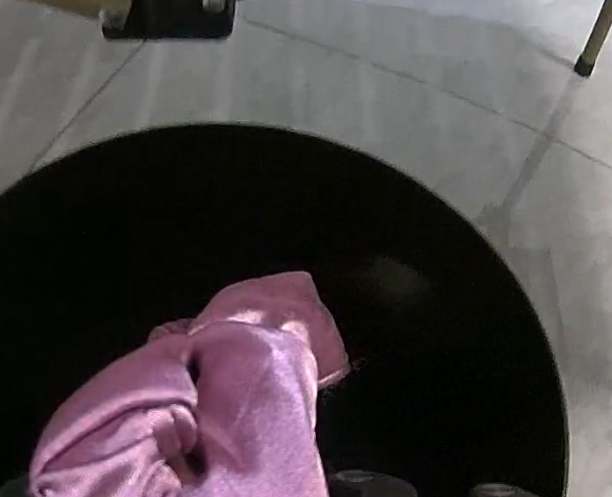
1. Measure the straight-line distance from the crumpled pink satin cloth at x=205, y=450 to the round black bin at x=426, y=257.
16.0 centimetres
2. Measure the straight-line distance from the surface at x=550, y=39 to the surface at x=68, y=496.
82.5 centimetres
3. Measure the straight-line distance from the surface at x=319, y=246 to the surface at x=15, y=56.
53.7 centimetres
